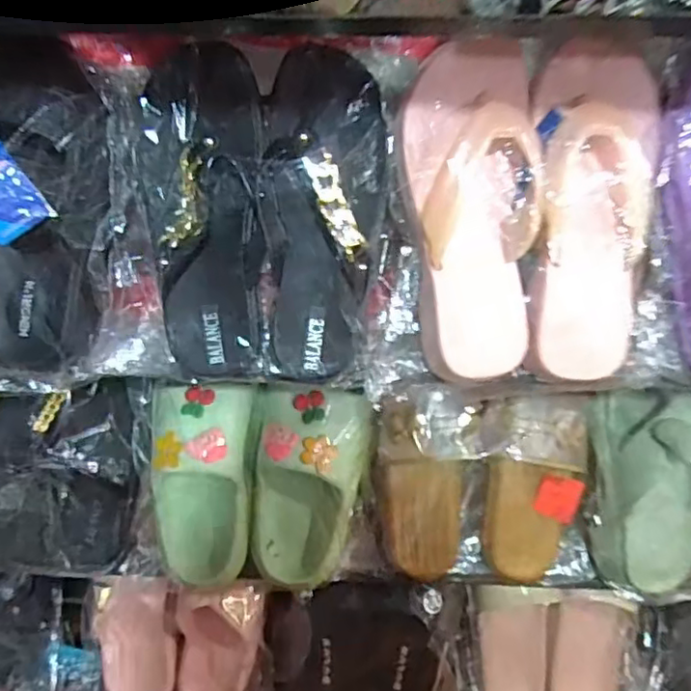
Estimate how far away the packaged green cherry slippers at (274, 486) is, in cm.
58.8
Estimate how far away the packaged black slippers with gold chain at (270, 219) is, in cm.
48.0
